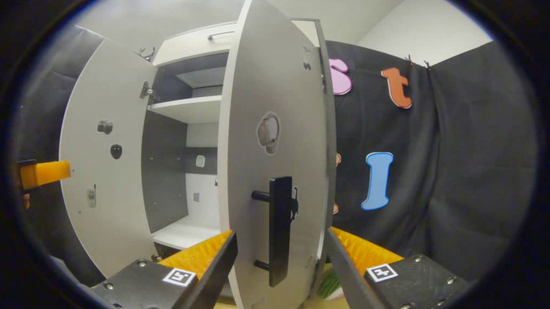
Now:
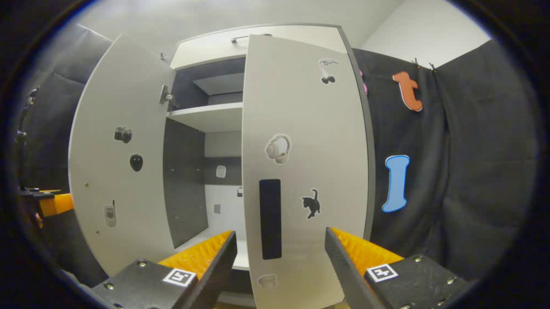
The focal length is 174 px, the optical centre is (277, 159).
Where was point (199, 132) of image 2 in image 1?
[181, 123]
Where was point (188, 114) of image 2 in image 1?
[169, 107]
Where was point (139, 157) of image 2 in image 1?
[119, 146]
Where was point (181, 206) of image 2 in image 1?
[159, 193]
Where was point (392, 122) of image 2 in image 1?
[375, 118]
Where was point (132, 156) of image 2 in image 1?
[112, 145]
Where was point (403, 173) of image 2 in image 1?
[385, 170]
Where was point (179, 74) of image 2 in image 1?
[161, 70]
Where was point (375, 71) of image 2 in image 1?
[362, 66]
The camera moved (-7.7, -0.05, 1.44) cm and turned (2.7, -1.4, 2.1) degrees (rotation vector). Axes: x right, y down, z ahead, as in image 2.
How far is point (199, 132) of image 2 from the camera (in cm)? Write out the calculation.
Same point in image 1: (181, 123)
Lens distortion: too large to triangulate
Depth by eye ≈ 60.4 cm
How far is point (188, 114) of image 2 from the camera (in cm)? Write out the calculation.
Same point in image 1: (169, 107)
Lens distortion: too large to triangulate
Depth by eye ≈ 41.5 cm
